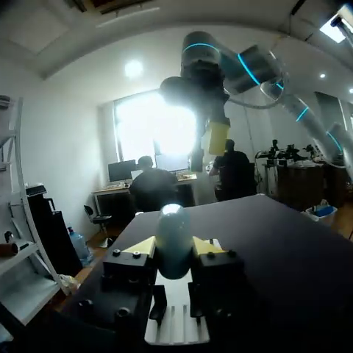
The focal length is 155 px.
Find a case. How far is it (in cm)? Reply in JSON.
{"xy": [173, 238], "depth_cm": 9.2}
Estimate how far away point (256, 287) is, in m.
0.196
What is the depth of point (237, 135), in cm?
265.3
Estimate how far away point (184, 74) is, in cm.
24.1
